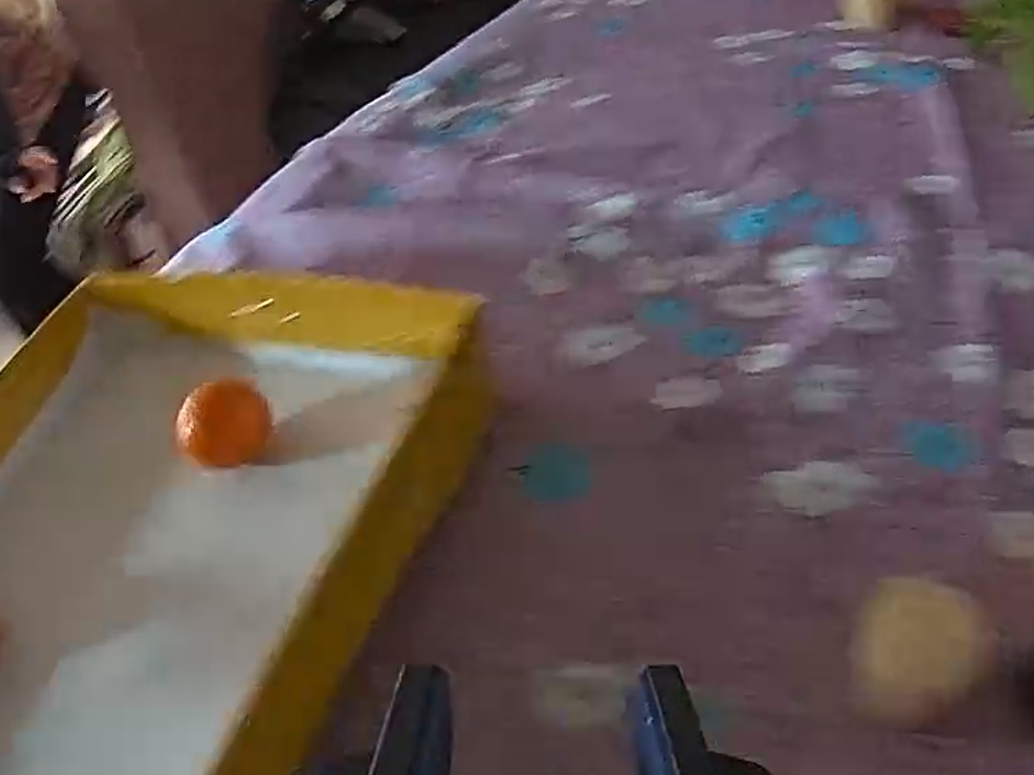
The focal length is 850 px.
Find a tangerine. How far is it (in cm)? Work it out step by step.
Location: (226, 421)
Endpoints: (224, 379), (224, 467)
Size in the image = 467 - 379 = 88 px
Physical size ~ 3.3 cm
Distance from the camera = focal length * physical size / size in the image = 850 * 3.3 / 88 = 31.9 cm
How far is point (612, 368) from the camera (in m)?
0.312
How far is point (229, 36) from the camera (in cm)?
122.9
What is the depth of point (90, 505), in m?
0.322
